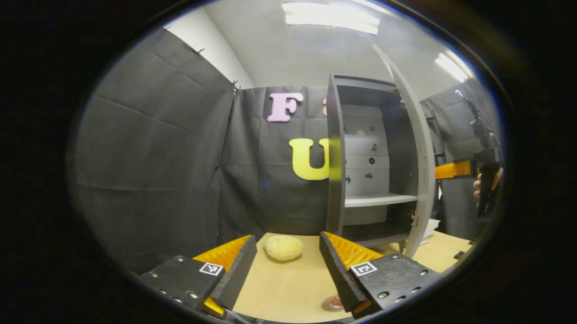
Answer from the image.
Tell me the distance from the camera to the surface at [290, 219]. Somewhere near 91.9 centimeters.
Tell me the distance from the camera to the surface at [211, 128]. Somewhere near 92.1 centimeters.
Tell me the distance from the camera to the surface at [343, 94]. Somewhere near 69.6 centimeters.
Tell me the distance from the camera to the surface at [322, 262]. Somewhere near 52.0 centimeters.
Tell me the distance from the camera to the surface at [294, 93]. Somewhere near 116.5 centimeters.
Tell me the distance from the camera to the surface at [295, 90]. Somewhere near 118.8 centimeters.
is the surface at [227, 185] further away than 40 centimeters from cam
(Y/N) Y
